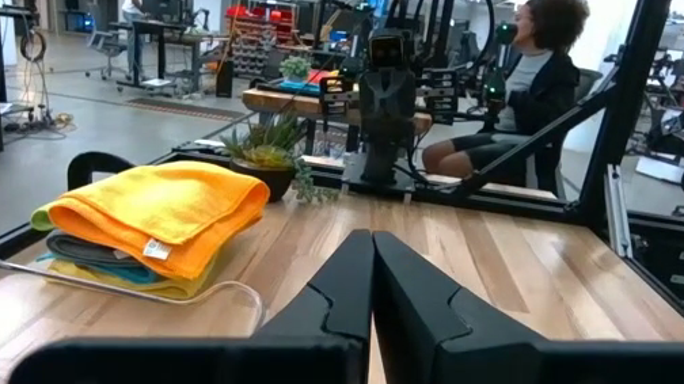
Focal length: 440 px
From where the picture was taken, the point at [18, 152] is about 11 feet away.
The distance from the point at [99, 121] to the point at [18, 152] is 4 feet.
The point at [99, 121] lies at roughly 15 feet from the camera.
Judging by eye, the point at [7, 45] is 14 feet from the camera.
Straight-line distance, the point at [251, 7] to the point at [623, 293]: 17 feet.
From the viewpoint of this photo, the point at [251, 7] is 16 feet away.
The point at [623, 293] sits 2 feet from the camera.
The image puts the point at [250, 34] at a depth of 17 feet.
